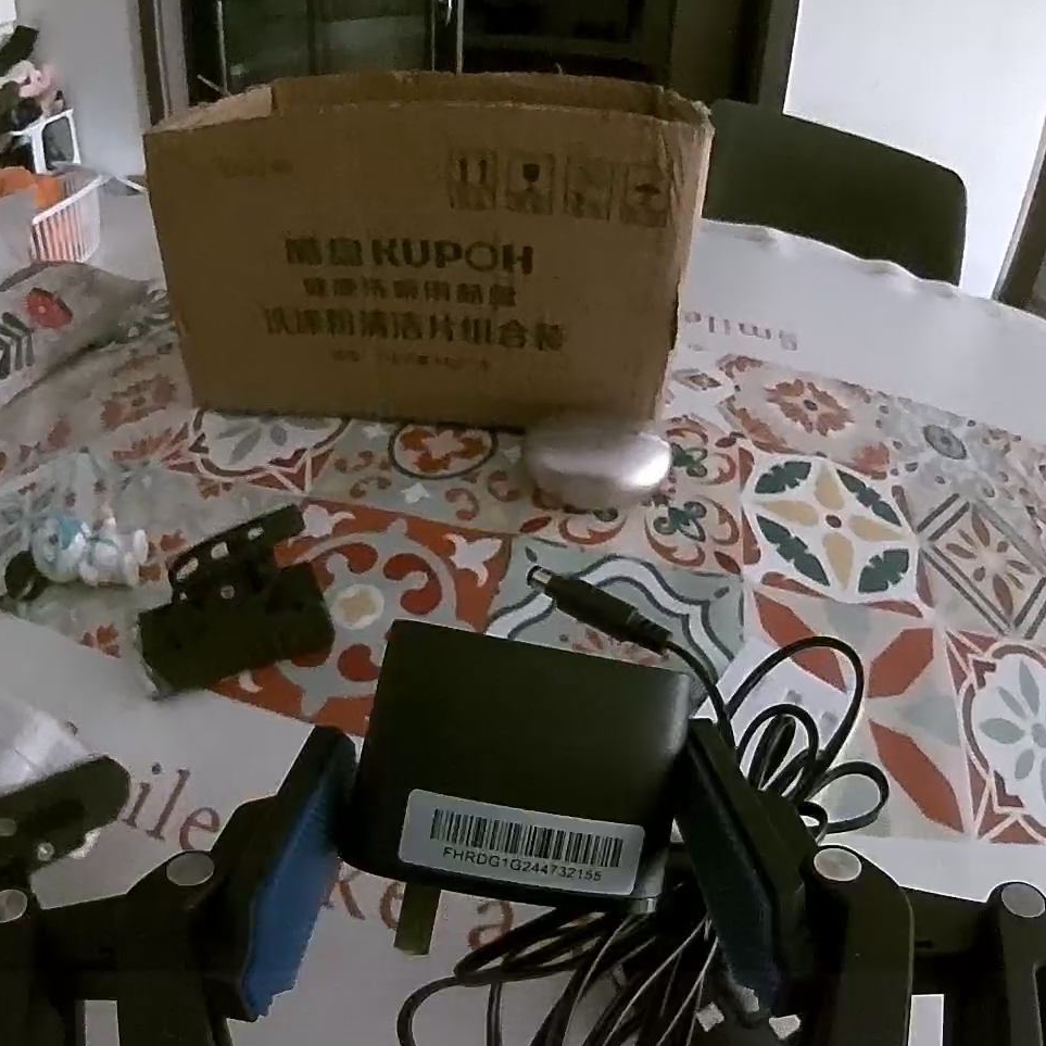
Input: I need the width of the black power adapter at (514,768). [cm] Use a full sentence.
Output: The width across the black power adapter at (514,768) works out to 4.9 cm.
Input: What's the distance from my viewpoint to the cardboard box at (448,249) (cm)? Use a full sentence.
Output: The distance from the camera to the cardboard box at (448,249) is 24.5 cm.
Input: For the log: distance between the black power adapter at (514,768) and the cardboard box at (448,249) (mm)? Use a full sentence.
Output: The estimated distance from the cardboard box at (448,249) to the black power adapter at (514,768) is 215 mm.
